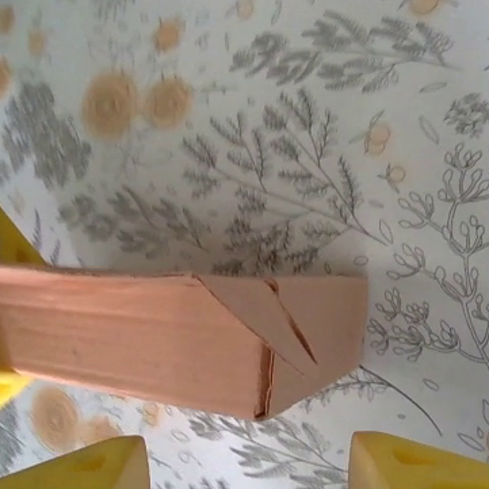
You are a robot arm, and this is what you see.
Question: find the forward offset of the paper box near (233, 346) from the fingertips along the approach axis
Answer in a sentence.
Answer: I'd say 4.9 cm.

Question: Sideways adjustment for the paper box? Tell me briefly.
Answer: 0.3 cm to the left, approximately.

